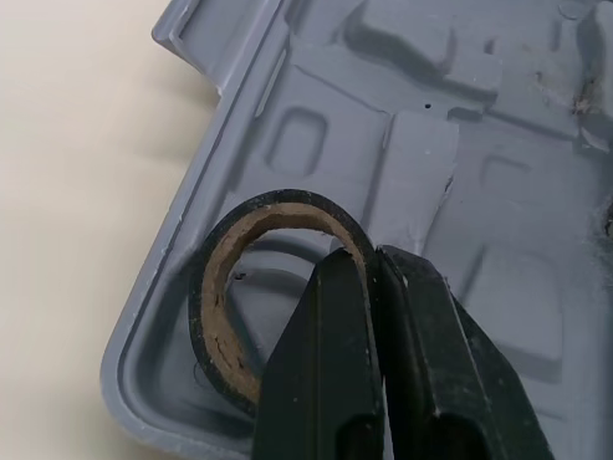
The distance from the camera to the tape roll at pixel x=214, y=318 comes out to 96 mm.
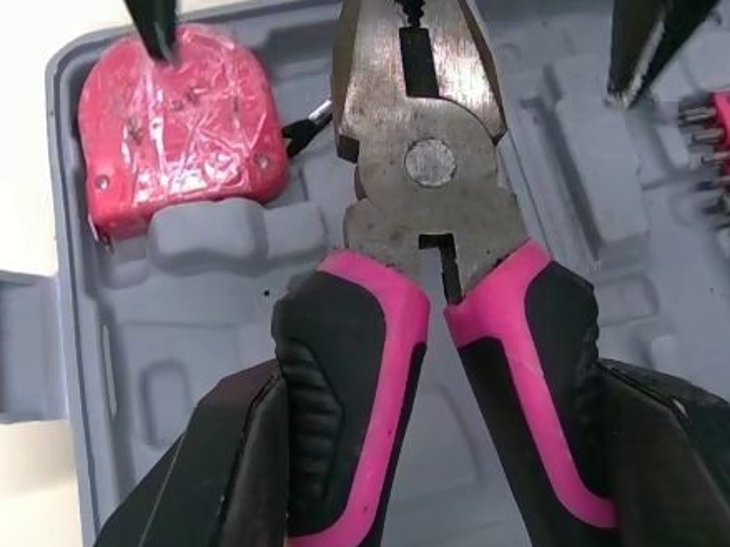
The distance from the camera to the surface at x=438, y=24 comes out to 103 mm.
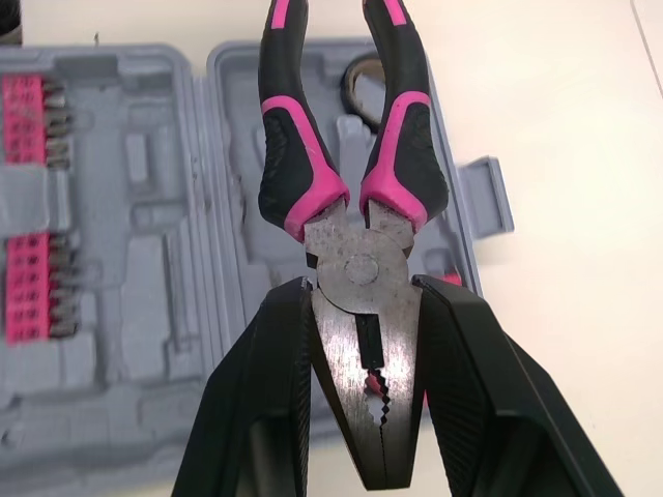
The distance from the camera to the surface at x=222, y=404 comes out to 61 mm.
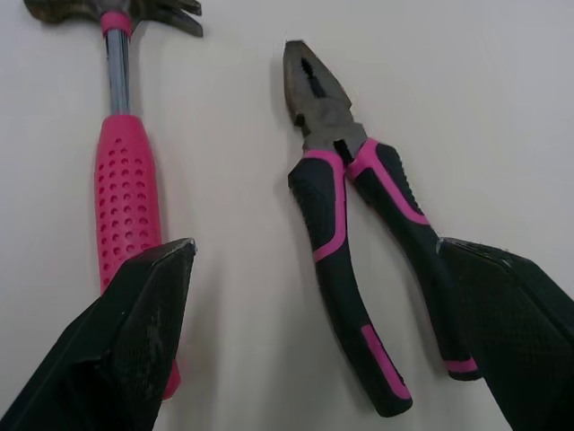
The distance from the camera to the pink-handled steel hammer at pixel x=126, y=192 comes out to 122 mm.
